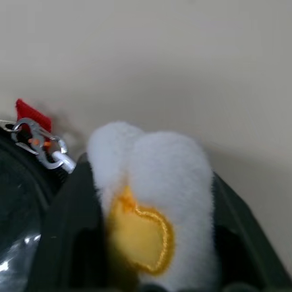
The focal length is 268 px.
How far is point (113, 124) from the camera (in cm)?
8.3
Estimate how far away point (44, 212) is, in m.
0.09
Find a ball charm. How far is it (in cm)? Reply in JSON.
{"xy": [151, 197], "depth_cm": 6.3}
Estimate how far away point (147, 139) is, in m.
0.07
